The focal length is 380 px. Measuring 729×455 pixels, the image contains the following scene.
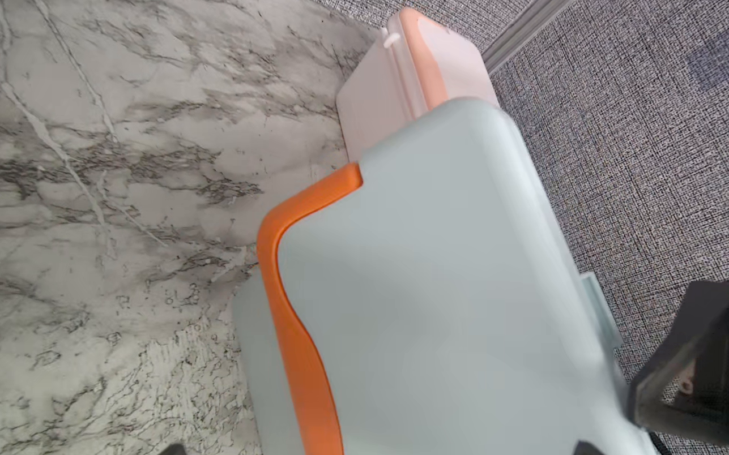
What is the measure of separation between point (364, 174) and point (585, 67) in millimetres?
762

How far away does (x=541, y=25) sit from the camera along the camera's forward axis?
811 mm

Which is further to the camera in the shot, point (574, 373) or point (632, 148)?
point (632, 148)

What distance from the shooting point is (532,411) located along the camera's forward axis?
140mm

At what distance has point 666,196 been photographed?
0.653 m

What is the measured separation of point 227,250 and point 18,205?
0.493ft

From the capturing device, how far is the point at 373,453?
0.571 ft

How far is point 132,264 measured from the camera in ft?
1.013

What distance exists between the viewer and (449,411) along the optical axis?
156 mm

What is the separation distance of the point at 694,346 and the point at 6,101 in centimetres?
45.5

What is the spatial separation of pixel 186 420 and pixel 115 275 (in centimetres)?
11.9

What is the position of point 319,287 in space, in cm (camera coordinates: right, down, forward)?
(-2.2, 2.9, 19.3)

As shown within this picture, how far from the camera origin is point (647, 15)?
673 millimetres

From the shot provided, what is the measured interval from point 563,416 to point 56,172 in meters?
0.371

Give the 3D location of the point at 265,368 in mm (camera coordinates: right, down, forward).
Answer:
(-79, 107, 302)

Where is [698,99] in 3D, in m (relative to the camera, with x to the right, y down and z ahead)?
(0.546, -0.195, 0.620)

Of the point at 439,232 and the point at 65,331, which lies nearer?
the point at 439,232

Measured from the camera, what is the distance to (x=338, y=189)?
0.621ft

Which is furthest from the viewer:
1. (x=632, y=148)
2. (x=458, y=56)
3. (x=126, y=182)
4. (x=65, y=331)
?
(x=632, y=148)

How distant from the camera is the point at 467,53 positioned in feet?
1.609

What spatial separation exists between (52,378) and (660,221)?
0.842 meters

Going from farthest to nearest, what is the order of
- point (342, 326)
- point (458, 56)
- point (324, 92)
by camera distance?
point (324, 92) → point (458, 56) → point (342, 326)
